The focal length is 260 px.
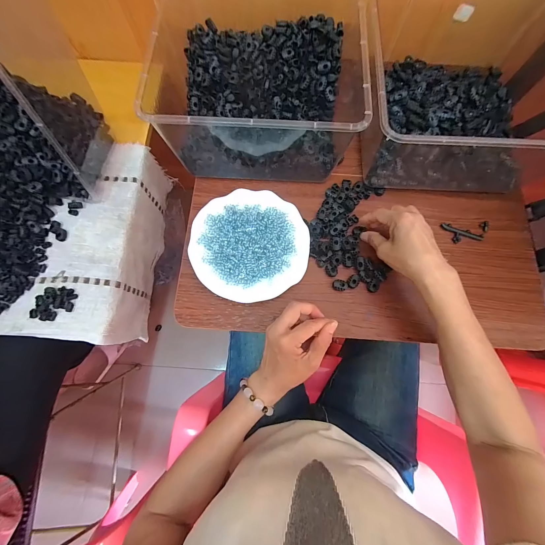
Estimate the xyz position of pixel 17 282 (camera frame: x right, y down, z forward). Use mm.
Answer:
(-415, 16, 416)

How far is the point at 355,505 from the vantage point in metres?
0.22

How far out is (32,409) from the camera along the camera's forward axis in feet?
1.52

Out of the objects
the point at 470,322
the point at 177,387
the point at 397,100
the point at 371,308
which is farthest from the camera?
the point at 177,387

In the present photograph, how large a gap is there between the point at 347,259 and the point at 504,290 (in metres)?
0.25

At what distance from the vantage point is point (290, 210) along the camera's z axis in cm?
41.6

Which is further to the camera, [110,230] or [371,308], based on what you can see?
[110,230]

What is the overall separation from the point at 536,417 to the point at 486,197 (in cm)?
90.8

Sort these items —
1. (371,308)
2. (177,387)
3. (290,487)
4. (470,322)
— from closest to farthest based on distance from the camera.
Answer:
(290,487) < (470,322) < (371,308) < (177,387)

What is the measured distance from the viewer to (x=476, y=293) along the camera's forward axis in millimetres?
412

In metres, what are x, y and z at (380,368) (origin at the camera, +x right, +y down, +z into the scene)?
(0.207, 0.185, 0.490)

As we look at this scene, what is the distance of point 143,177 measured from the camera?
0.49 meters

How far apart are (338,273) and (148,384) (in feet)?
2.47

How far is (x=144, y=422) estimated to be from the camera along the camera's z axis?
80.4cm

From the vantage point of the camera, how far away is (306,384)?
1.890 feet

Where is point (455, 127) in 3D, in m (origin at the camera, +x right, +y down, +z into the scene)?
(0.285, -0.226, 0.397)

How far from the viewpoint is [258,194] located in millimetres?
424

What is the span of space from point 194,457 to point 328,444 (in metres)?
0.17

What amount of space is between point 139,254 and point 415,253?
0.48 meters

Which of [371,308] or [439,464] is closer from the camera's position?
[371,308]

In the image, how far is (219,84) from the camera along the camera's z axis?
1.426ft

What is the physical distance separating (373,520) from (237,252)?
0.33 meters

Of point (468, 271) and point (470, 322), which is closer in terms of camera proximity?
point (470, 322)
